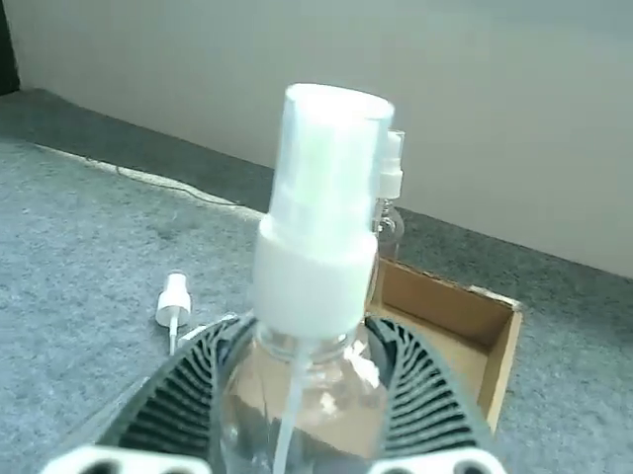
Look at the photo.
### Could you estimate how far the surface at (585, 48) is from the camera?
0.356m.

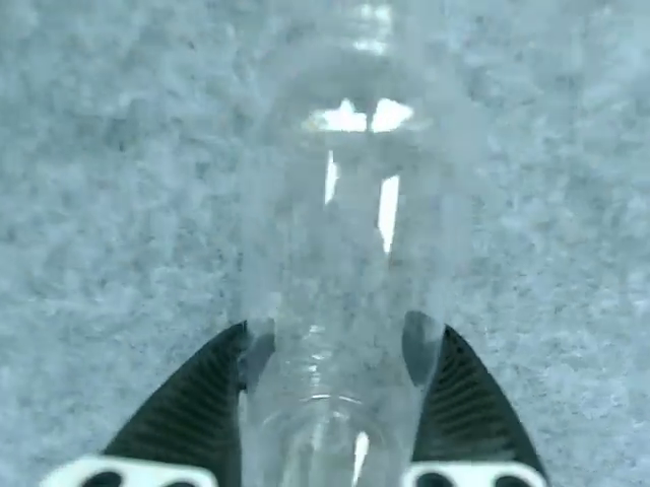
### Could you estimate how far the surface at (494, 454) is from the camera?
0.080m.

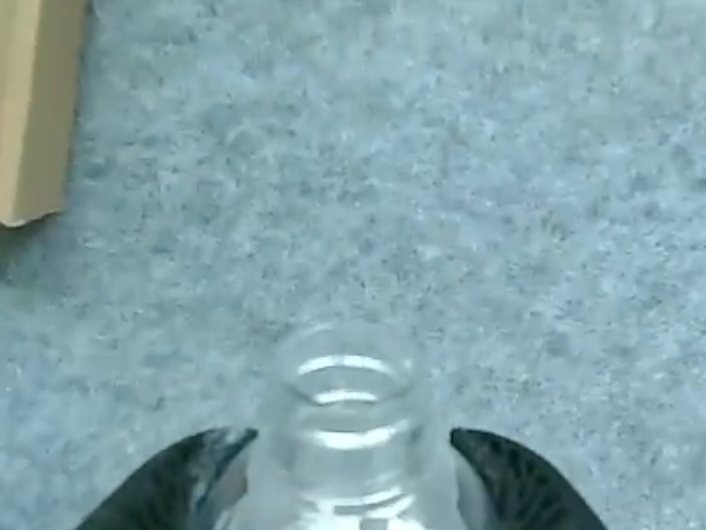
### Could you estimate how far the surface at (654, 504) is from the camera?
0.233m.

